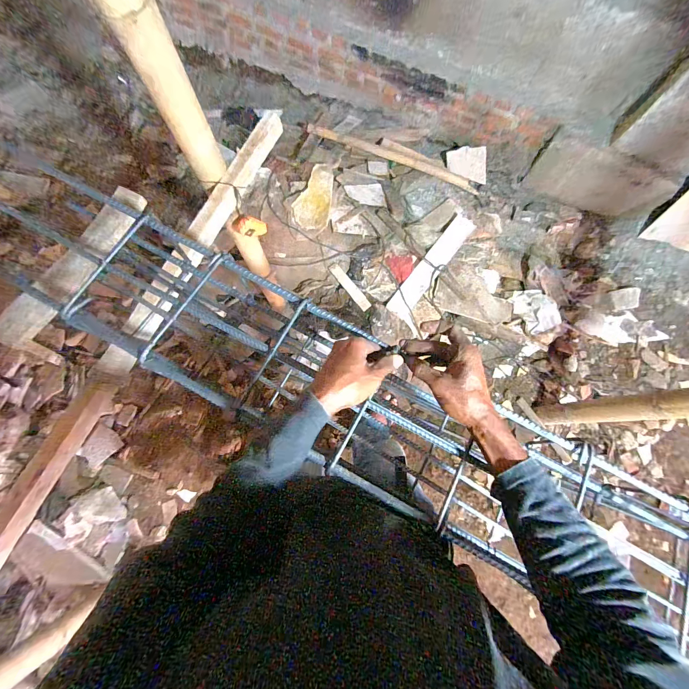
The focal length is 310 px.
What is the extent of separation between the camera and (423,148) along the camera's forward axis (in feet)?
5.767

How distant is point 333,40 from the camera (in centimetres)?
158.8

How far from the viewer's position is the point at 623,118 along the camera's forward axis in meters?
1.335

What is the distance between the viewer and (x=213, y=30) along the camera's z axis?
173.0 cm

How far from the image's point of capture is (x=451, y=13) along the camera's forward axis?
4.501ft

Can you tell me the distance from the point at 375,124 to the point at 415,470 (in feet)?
6.207

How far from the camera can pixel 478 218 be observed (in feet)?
5.092

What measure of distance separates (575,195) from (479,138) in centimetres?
56.3

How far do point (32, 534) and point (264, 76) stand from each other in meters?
2.439

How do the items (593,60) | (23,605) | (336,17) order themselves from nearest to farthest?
(23,605), (593,60), (336,17)

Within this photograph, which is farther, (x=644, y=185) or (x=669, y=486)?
(x=644, y=185)

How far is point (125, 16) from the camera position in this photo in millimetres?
410

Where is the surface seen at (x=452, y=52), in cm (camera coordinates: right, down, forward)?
(50.0, -135.4, 145.6)

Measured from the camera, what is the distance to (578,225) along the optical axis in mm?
1584

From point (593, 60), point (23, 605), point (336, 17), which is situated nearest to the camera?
point (23, 605)

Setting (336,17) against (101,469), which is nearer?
(101,469)

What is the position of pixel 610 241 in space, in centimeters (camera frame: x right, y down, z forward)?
(128.3, -49.9, 151.8)

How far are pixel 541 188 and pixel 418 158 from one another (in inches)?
26.39

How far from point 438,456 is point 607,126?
1.732 metres

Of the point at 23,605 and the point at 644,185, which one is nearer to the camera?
the point at 23,605

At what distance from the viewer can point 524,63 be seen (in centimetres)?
139.8

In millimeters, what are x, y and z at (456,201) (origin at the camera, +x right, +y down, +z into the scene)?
(555, -710, 1562)

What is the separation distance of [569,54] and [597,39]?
94mm
